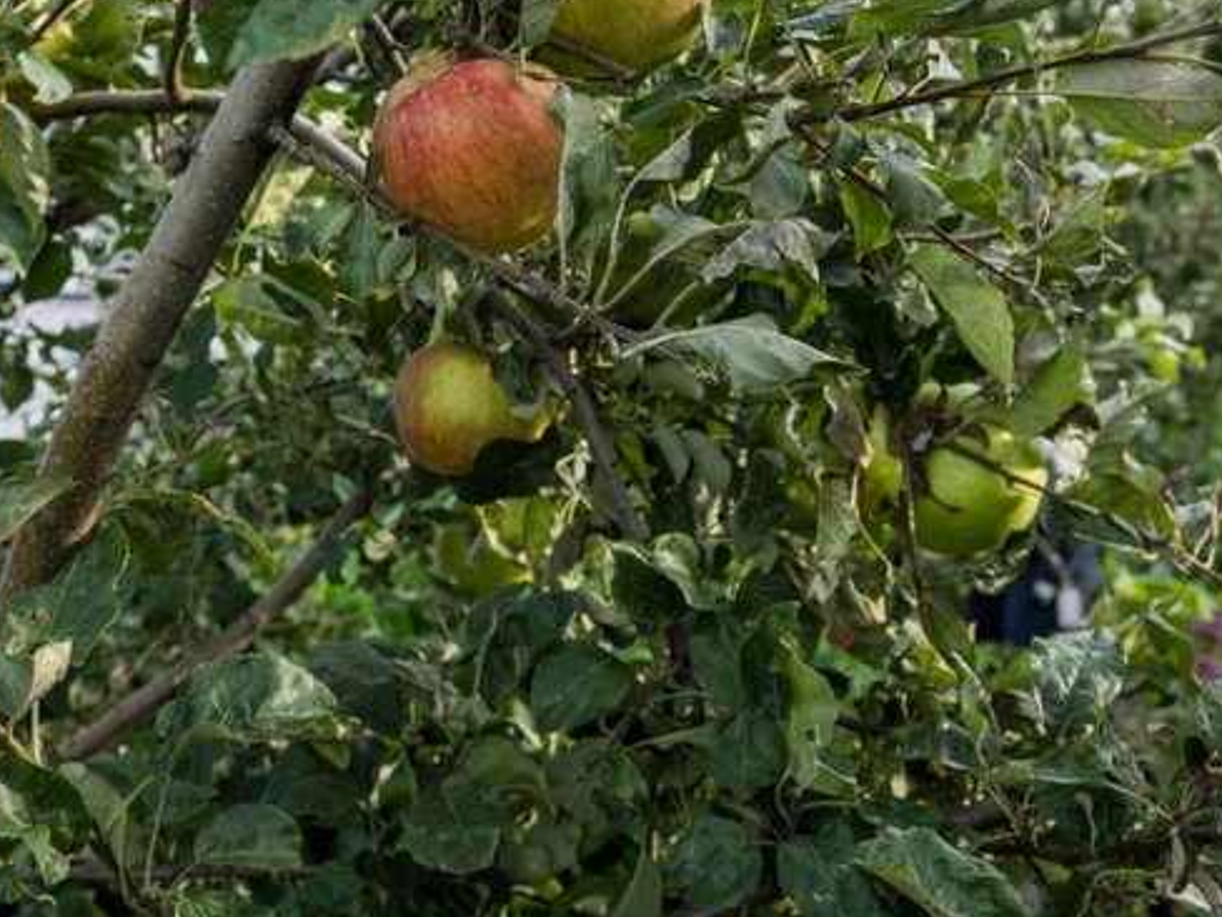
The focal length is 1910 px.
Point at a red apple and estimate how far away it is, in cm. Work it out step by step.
Location: (474, 151)
Edges: (409, 68), (542, 239)
Size in pixels = √((542 − 409)² + (239 − 68)²) = 217 px
Actual size ≈ 7.6 cm
Distance from the camera = focal length × actual size ÷ size in pixels = 1910 × 7.6 ÷ 217 = 66.9 cm
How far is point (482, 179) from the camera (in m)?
0.68
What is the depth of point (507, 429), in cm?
86.1
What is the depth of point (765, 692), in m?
0.76
